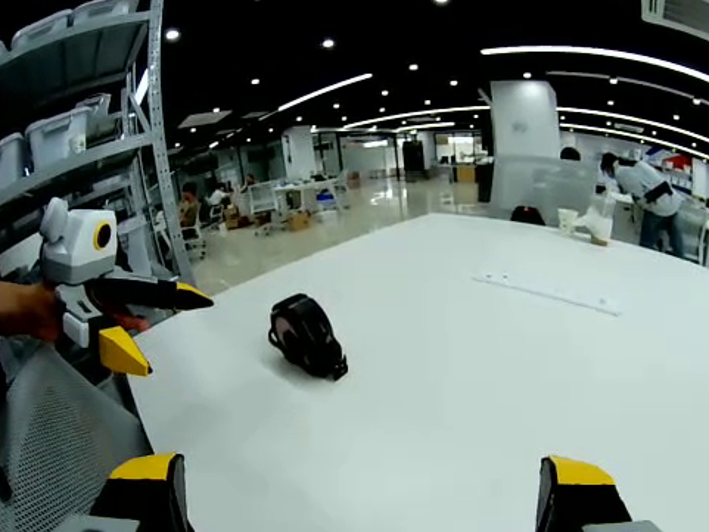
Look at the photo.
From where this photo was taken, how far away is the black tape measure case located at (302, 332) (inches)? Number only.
13.8
